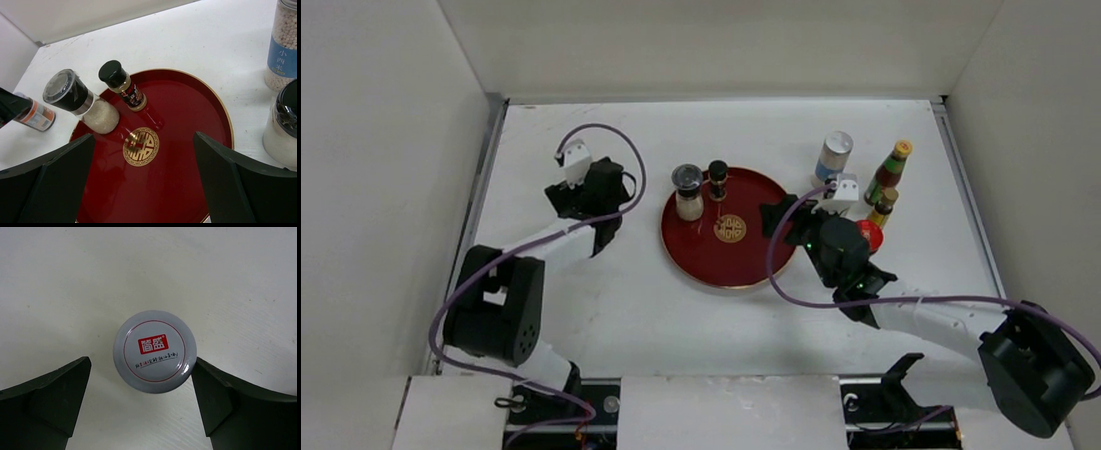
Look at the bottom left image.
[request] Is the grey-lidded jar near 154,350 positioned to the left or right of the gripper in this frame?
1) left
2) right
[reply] 2
